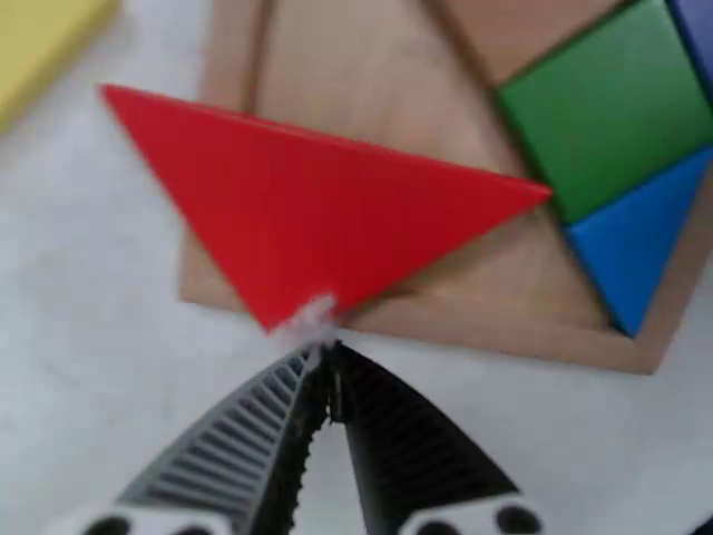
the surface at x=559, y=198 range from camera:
116 mm
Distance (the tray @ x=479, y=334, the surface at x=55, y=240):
113 mm
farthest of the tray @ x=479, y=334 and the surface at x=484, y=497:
the tray @ x=479, y=334
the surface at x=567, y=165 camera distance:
113 mm
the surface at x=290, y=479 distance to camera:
94 mm
